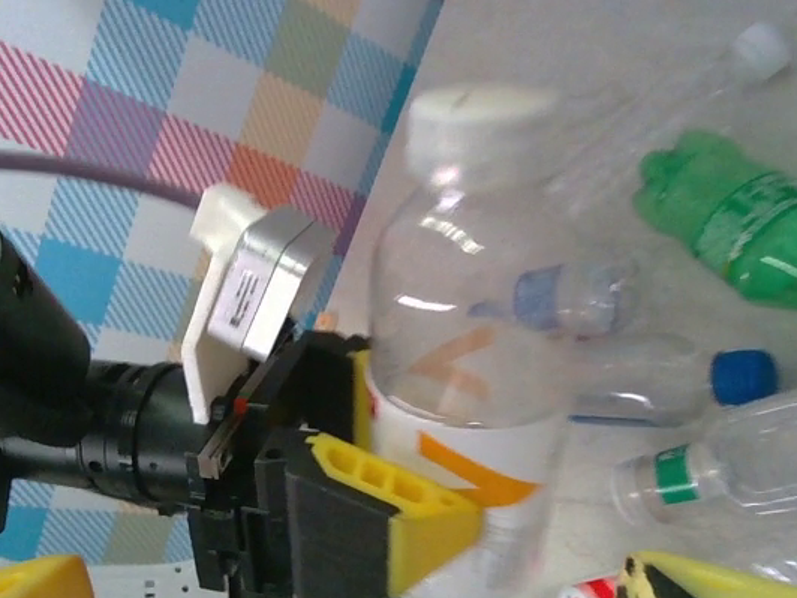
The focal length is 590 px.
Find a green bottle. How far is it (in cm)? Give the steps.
Pixel: (758, 228)
Edge pixels: (714, 270), (772, 171)
Size in the image = √((772 − 714)² + (270 − 171)²) = 115 px
Actual size ≈ 5.7 cm
Distance = focal length × actual size ÷ size in the image = 590 × 5.7 ÷ 115 = 29.2 cm
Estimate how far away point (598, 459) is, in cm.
40.9
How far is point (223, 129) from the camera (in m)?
0.687
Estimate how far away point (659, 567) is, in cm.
8.1
